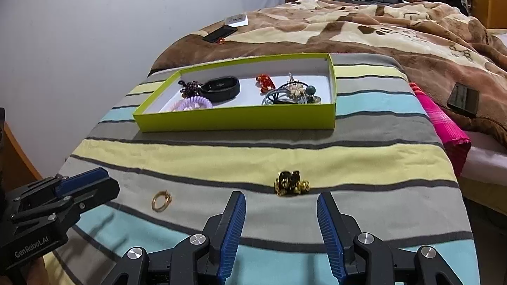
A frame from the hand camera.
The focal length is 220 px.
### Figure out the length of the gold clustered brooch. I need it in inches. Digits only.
1.1

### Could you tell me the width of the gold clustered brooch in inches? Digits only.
0.8

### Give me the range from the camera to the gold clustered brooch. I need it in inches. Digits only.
6.7

